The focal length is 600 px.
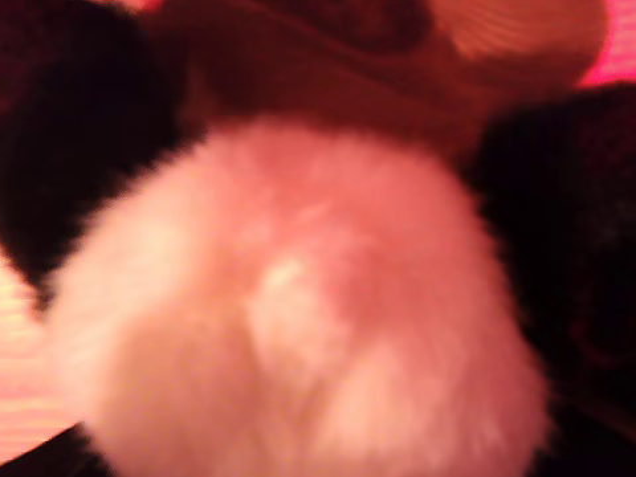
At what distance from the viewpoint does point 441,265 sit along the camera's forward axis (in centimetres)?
8.7

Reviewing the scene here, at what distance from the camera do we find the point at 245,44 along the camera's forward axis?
0.466ft

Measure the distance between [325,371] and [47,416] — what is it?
144mm

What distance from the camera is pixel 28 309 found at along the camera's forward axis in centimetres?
18.2

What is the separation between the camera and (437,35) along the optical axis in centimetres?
12.9

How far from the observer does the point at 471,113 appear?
129mm

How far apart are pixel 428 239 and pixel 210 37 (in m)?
0.08

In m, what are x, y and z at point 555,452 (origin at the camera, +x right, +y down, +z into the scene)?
(0.040, 0.036, 0.100)

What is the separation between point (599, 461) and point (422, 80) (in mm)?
82

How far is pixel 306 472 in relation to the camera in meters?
0.08

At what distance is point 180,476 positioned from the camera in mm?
85

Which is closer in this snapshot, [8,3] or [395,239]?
[395,239]

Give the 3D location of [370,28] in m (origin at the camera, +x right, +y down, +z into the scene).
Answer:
(0.011, -0.046, 0.133)

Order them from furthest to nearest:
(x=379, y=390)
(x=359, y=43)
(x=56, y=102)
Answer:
1. (x=359, y=43)
2. (x=56, y=102)
3. (x=379, y=390)

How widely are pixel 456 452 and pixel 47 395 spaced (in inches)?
5.82

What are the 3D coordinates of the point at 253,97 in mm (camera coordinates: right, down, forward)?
(-15, -33, 144)

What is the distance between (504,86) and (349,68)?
34 millimetres

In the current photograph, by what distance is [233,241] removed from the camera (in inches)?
3.26

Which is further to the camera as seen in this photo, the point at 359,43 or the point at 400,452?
the point at 359,43

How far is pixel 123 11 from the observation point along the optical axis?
0.15m

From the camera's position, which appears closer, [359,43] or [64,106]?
[64,106]

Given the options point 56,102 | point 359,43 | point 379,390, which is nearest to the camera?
point 379,390
